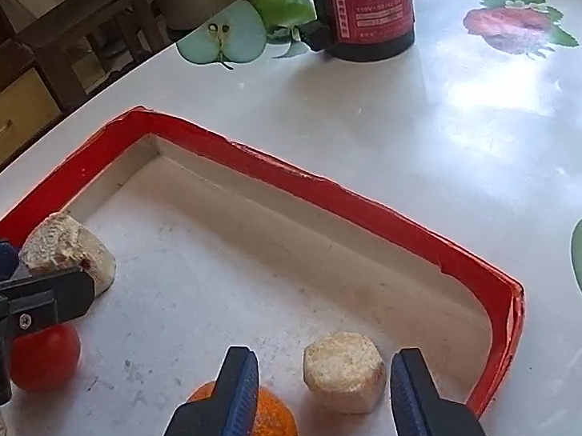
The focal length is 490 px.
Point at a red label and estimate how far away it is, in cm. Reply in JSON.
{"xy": [367, 14], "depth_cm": 25.1}
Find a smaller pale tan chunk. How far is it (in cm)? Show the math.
Location: (345, 375)
Opposite edges: (344, 332), (344, 413)
Apparent size = 413 − 332 = 81 px
True size ≈ 2.6 cm
Distance = focal length × true size ÷ apparent size = 490 × 2.6 ÷ 81 = 15.7 cm
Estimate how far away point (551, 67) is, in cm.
24.8
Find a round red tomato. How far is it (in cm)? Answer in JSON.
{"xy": [42, 361], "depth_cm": 15.9}
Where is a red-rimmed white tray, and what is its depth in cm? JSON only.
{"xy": [229, 245], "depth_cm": 20.6}
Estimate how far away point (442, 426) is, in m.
0.09
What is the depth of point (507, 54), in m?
0.26
